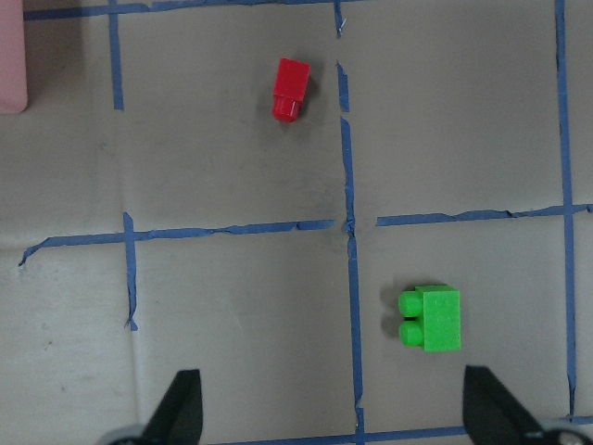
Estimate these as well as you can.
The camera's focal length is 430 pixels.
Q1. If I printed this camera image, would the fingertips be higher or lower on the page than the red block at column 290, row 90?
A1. lower

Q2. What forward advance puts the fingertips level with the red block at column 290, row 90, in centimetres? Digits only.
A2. 28.4

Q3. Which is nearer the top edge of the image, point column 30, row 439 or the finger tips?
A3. the finger tips

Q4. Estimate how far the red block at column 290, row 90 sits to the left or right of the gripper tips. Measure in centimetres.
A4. 2.1 to the left

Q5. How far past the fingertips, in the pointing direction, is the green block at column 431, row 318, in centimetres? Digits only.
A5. 27.3

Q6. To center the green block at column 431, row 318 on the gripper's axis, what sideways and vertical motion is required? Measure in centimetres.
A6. 12.2 to the right, then 7.0 down

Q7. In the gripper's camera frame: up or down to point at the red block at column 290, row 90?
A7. up

